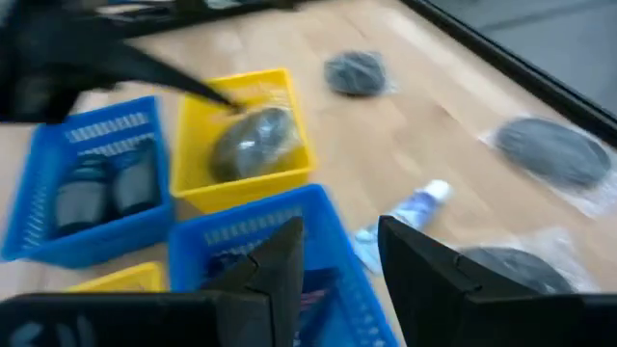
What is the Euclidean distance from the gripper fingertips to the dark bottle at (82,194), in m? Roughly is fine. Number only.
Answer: 0.25
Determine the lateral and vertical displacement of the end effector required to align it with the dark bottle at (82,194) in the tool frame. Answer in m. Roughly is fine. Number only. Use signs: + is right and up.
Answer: -0.20, -0.05
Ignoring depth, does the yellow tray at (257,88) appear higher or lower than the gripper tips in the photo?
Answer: Higher.
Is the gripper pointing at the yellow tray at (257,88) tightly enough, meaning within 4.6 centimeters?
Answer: No.
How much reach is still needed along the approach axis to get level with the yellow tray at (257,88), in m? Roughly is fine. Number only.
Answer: 0.26
